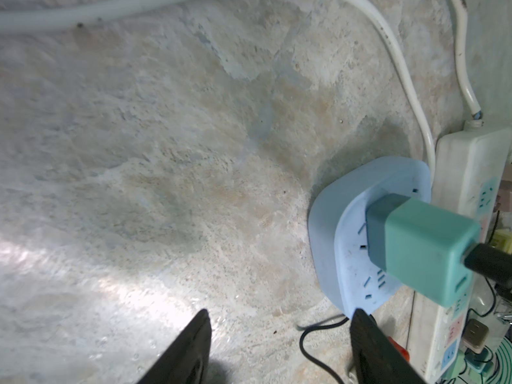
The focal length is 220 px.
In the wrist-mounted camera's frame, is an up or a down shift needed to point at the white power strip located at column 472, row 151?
up
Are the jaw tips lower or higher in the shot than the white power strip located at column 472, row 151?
lower
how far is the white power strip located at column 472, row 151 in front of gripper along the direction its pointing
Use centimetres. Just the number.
11.5
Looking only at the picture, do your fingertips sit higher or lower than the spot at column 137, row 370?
higher
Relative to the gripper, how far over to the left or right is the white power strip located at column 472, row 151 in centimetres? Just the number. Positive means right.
16.1
